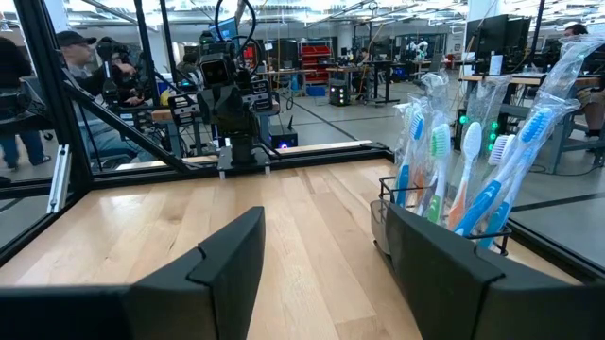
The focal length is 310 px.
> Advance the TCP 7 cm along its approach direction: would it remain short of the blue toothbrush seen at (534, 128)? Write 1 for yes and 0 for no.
1
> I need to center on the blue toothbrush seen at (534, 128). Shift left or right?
Measured against the claw, the blue toothbrush seen at (534, 128) lies right.
